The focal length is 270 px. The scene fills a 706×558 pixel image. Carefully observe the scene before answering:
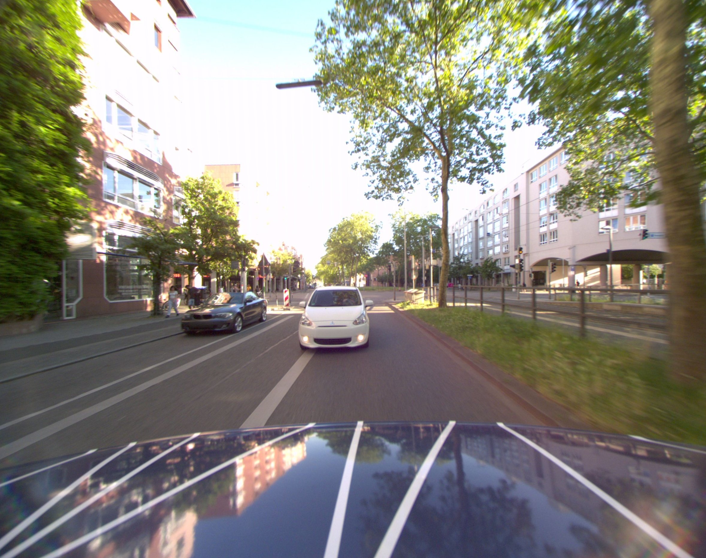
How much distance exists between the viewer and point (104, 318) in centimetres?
1405

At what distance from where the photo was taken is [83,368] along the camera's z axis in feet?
19.7

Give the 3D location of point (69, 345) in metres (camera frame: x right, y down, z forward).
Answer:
(-8.16, 1.93, 8.08)

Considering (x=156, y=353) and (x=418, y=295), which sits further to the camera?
(x=418, y=295)

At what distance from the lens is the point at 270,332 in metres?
9.64

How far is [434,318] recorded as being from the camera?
1014 cm

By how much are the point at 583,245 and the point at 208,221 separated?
43.3 metres

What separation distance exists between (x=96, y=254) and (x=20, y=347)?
563 centimetres

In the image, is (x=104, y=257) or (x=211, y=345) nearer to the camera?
(x=211, y=345)

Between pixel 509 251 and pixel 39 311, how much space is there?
58805 mm

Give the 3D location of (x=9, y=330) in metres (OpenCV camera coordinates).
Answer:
(-10.96, 1.67, 9.01)

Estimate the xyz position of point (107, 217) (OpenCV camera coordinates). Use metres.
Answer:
(-12.56, -3.13, 14.46)

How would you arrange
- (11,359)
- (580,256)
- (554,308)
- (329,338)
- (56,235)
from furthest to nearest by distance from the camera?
(580,256) > (554,308) > (56,235) > (11,359) > (329,338)

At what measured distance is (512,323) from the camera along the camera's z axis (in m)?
7.30

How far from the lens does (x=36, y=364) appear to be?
6.22 meters

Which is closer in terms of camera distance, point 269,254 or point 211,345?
point 211,345

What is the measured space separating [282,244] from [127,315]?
157ft

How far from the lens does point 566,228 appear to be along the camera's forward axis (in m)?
37.0

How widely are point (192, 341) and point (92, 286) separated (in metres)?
9.28

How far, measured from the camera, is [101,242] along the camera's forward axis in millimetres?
14084

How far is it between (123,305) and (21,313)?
6.26 m

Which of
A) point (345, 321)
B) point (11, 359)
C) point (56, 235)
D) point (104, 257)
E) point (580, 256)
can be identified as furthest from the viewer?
point (580, 256)

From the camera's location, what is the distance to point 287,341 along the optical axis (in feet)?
26.9
